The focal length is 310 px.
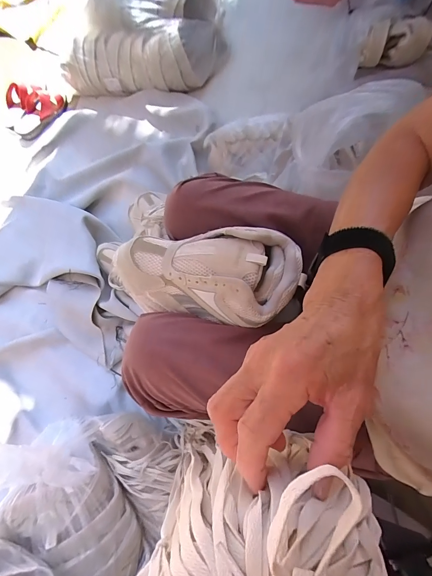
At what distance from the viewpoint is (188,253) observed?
365 millimetres

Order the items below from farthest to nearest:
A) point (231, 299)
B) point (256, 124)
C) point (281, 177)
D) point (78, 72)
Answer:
point (78, 72) → point (256, 124) → point (281, 177) → point (231, 299)

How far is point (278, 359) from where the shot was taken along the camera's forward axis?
0.567ft

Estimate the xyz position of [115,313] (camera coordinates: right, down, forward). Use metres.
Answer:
(-0.255, 0.065, 0.778)

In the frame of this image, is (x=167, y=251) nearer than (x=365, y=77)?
Yes

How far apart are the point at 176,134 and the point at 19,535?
3.677 ft

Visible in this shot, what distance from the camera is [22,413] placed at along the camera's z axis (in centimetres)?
74.1

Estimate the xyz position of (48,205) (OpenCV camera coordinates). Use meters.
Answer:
(-0.476, -0.232, 0.884)

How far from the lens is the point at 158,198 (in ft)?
2.506

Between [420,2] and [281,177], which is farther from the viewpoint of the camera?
[420,2]

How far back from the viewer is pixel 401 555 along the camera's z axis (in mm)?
229

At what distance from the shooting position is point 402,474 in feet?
1.224

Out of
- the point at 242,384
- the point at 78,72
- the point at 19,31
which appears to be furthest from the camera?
the point at 19,31

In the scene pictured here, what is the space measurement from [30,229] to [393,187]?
91.8cm

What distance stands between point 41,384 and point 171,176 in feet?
2.285

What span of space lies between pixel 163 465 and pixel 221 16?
4.630 feet

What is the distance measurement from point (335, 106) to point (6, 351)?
932 mm

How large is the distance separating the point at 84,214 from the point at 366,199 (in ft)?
2.617

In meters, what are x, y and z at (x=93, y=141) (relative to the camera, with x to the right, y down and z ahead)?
(-0.432, -0.511, 1.105)

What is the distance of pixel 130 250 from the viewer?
396mm

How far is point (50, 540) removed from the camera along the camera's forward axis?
0.503m

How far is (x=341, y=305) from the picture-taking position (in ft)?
0.682

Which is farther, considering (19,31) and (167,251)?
(19,31)
